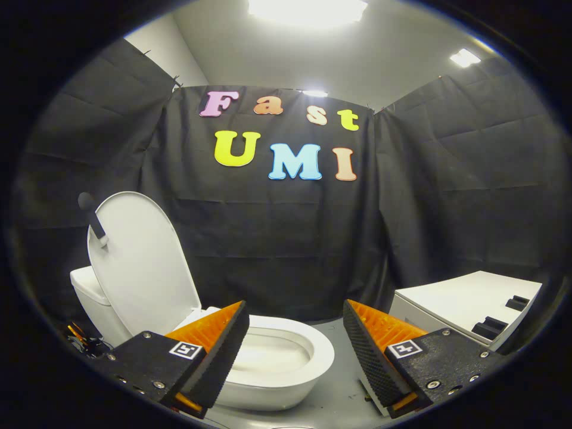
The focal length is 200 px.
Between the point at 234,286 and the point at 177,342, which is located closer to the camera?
the point at 177,342

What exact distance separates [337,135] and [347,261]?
3.716 feet

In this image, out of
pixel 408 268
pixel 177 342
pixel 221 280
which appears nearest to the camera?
pixel 177 342

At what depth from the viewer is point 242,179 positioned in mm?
1251

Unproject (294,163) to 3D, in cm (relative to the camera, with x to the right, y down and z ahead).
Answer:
(5.7, -41.4, 133.9)

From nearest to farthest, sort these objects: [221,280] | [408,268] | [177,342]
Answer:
[177,342] → [408,268] → [221,280]

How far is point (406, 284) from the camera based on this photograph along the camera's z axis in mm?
928

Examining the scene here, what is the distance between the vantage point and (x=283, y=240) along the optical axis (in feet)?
4.091

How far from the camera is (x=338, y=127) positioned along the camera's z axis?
1440mm

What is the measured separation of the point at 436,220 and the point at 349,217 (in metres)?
0.606

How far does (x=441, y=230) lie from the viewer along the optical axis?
82.8cm

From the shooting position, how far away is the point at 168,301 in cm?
43.4

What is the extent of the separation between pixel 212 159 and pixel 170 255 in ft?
2.970

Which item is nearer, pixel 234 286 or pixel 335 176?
pixel 234 286

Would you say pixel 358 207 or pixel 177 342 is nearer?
pixel 177 342

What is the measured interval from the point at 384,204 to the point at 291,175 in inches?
27.53

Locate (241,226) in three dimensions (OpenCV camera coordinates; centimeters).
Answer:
(-28.5, 8.2, 121.1)

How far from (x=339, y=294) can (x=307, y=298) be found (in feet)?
0.828

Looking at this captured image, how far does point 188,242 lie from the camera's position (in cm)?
111.4

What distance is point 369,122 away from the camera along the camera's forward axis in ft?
4.875

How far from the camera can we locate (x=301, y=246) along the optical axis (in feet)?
4.130

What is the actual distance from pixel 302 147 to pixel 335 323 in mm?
1435

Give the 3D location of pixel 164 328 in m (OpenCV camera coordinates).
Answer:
(-0.342, 0.345, 0.361)
